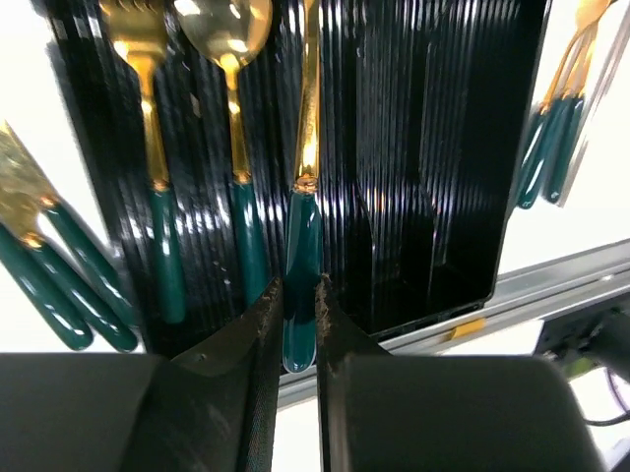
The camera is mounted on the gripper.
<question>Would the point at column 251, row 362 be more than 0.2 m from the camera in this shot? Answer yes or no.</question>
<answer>No</answer>
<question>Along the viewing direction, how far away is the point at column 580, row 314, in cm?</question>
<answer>40.2 cm</answer>
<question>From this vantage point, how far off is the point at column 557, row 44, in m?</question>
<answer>0.254 m</answer>
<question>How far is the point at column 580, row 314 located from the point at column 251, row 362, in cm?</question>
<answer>44.4 cm</answer>
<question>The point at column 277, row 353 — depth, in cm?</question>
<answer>10.1 cm</answer>
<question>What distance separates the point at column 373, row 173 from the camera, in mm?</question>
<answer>240 mm</answer>
